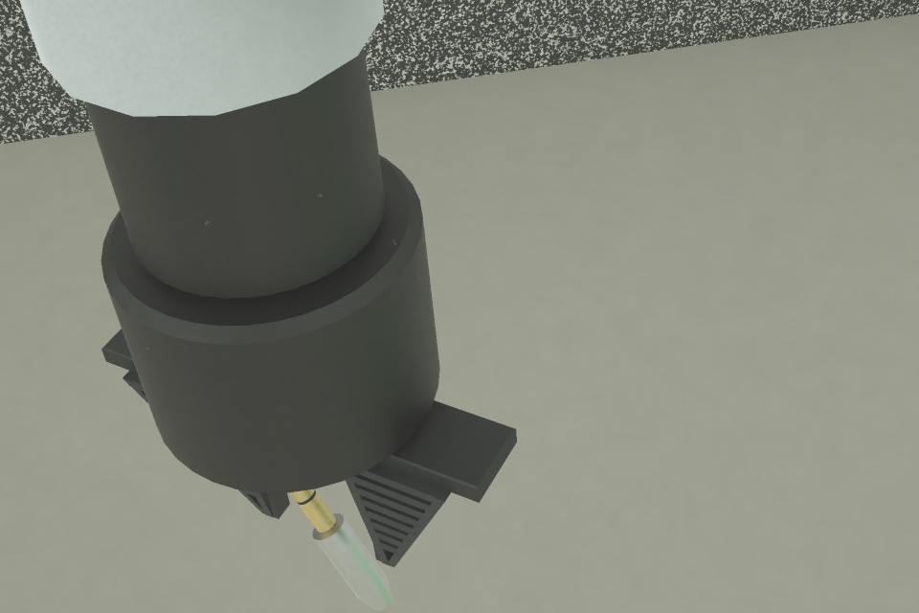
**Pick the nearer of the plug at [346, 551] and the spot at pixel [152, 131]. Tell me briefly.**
Pretty sure it's the spot at pixel [152, 131].

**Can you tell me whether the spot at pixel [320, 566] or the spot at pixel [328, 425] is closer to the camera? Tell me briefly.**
The spot at pixel [328, 425] is nearer the lens.

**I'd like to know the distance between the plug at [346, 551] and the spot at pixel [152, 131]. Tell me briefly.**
~0.17m

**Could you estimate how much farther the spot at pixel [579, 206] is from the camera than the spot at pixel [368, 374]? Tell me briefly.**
The spot at pixel [579, 206] is 1.93m farther back.

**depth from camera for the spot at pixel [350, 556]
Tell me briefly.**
0.37m, roughly.

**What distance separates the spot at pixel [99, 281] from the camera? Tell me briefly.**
Somewhere near 2.07m.

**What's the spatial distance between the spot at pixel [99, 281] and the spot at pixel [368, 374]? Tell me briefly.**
Looks like 1.88m.

